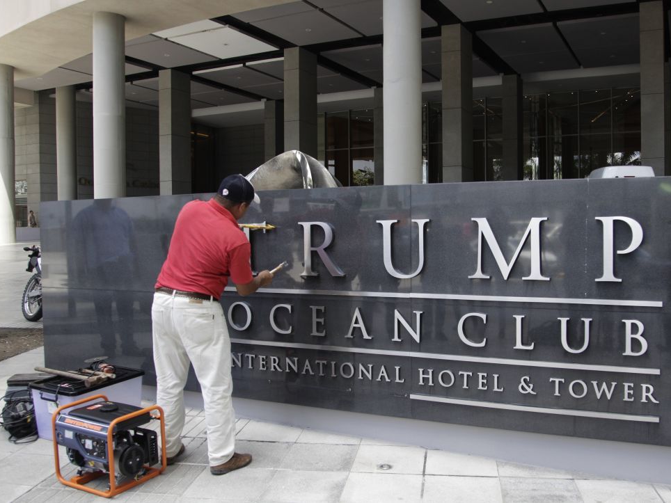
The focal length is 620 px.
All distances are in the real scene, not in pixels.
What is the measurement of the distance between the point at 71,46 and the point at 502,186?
18852mm

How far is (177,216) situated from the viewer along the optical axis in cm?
563

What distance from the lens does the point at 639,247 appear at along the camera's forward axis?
3.96 metres

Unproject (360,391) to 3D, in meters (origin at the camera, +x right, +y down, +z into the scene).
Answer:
(0.20, 1.11, 4.88)

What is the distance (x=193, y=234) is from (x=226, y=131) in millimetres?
35715

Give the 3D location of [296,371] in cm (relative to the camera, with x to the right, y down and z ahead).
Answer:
(-32, 99, 512)

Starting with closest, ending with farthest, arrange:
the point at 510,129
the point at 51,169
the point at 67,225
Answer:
the point at 67,225, the point at 510,129, the point at 51,169

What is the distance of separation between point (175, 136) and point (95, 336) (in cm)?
2053

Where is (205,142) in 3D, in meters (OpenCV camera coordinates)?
(-8.15, -6.86, 38.80)

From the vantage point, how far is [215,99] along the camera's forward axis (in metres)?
31.4

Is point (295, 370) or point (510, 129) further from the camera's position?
point (510, 129)

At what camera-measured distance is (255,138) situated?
3793 cm

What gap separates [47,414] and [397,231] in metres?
3.12

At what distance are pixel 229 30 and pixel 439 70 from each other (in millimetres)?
9144

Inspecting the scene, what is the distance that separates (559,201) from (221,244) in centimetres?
229

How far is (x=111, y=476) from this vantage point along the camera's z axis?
3914 mm

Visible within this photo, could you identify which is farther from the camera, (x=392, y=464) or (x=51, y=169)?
(x=51, y=169)

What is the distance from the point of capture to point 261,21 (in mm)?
18826

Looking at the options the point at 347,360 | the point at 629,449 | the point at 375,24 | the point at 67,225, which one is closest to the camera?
the point at 629,449

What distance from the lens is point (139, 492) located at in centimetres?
402

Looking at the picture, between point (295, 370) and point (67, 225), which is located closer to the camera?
point (295, 370)

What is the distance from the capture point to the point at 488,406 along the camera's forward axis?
14.4 ft

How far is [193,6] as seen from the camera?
1518 cm
